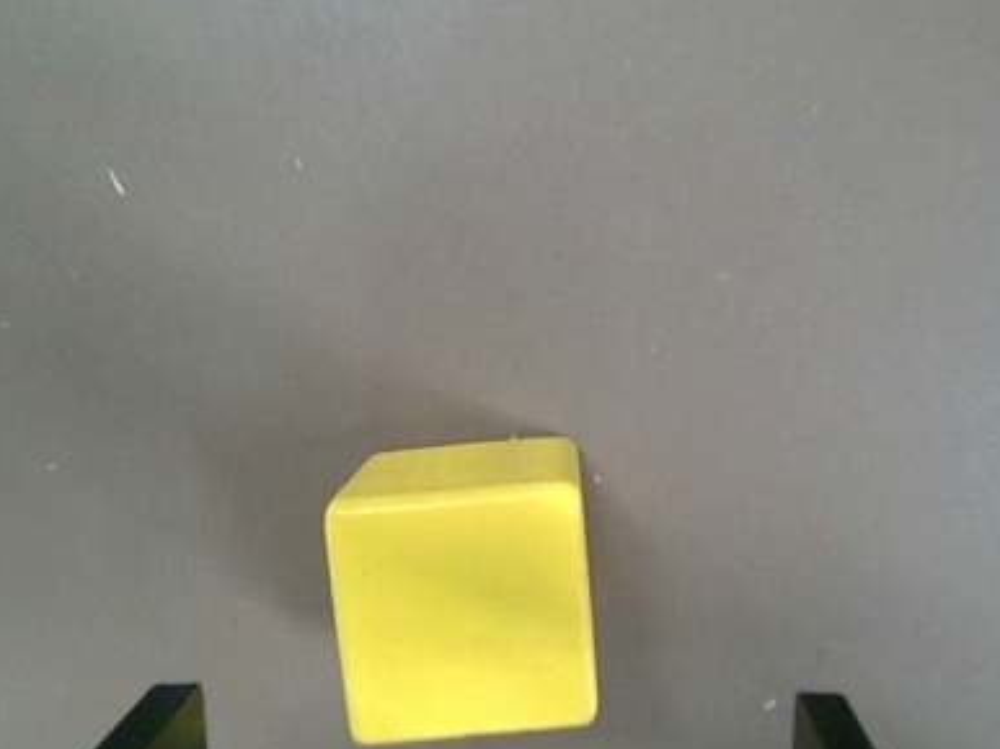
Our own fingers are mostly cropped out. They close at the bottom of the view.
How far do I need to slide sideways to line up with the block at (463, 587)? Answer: left 0.9 centimeters
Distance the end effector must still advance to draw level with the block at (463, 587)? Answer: 1.8 centimeters
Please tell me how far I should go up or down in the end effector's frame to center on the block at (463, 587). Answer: up 1.6 centimeters
